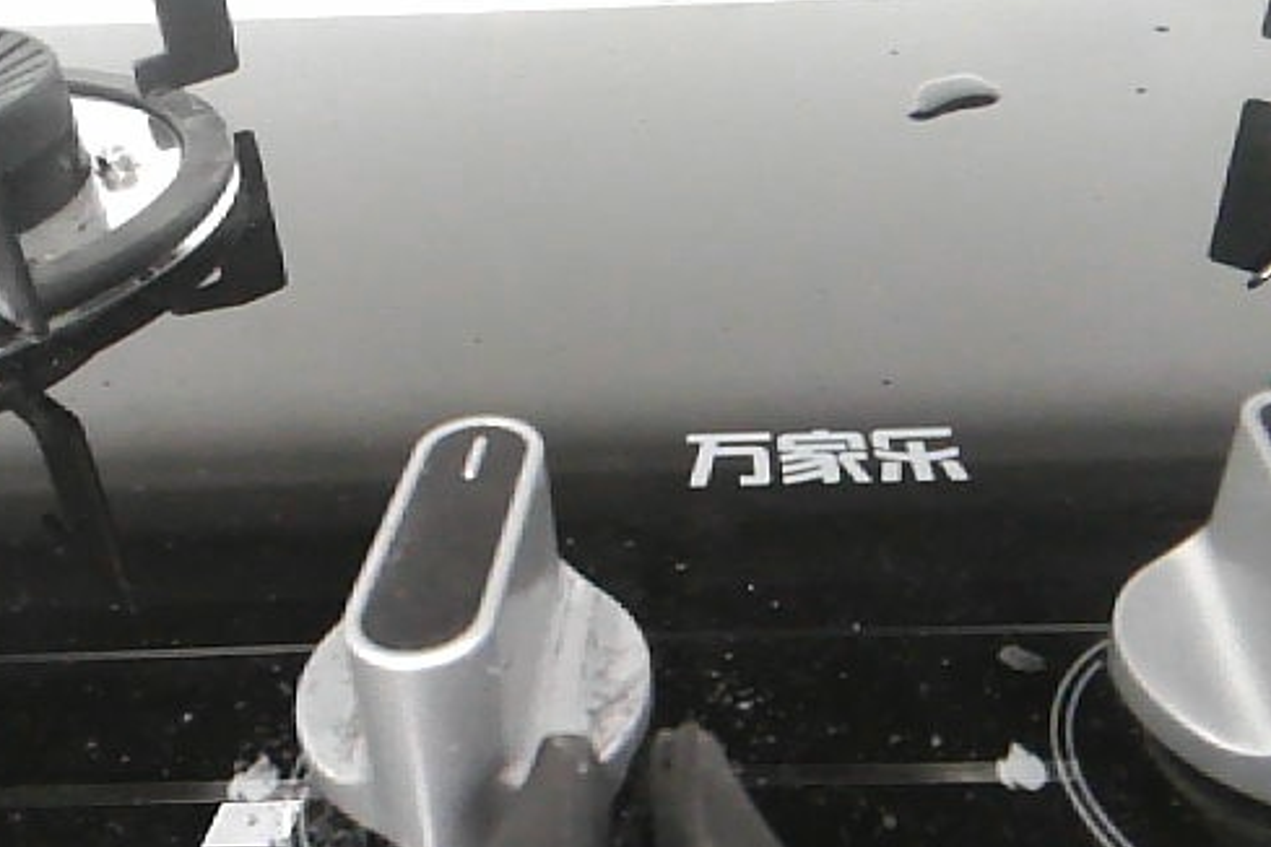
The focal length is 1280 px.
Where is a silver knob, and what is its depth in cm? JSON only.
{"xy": [476, 650], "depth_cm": 13.3}
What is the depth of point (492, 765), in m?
0.141
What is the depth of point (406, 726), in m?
0.134
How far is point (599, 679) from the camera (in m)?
0.157
